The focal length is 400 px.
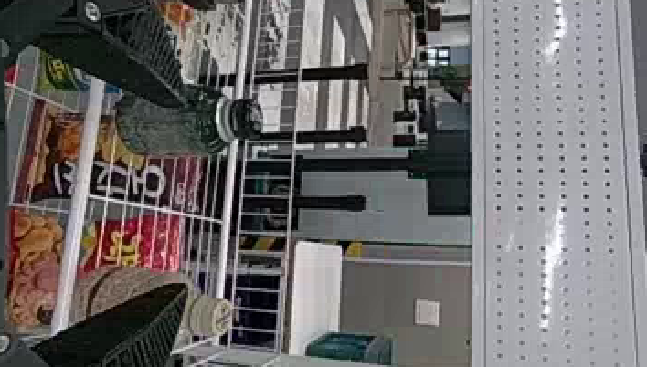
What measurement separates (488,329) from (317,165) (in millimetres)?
1157

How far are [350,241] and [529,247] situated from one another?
6.054 ft

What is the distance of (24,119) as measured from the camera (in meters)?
0.55

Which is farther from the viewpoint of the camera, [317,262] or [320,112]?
[320,112]

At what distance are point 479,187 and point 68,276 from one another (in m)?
0.45

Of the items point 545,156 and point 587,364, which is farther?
point 545,156

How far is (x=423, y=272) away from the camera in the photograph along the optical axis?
6.859 ft

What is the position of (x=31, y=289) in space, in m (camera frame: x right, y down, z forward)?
(-0.358, 0.131, 0.495)

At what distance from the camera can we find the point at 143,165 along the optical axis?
0.56m

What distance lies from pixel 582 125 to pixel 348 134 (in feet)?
4.50

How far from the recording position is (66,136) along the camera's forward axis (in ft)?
1.89

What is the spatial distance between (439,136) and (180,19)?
3.790ft

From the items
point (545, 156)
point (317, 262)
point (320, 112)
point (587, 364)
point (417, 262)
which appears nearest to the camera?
point (587, 364)

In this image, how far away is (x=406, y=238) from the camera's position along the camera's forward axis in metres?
2.16

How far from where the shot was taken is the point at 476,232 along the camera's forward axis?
48.5 centimetres

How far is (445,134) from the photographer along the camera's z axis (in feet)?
5.11

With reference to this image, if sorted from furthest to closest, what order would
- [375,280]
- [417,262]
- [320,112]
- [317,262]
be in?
[320,112] > [375,280] > [417,262] > [317,262]

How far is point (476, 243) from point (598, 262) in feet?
0.45

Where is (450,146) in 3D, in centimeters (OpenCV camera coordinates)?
(49.0, -14.0, 151.3)

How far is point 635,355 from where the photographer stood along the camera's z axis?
414 mm

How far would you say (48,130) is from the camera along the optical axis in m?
0.57

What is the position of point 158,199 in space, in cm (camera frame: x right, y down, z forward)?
(-23.4, 2.4, 57.0)

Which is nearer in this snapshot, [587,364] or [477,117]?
[587,364]
